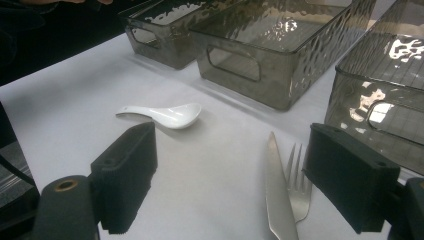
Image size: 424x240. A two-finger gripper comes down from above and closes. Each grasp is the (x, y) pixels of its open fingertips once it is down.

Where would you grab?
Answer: [[140, 131], [160, 102]]

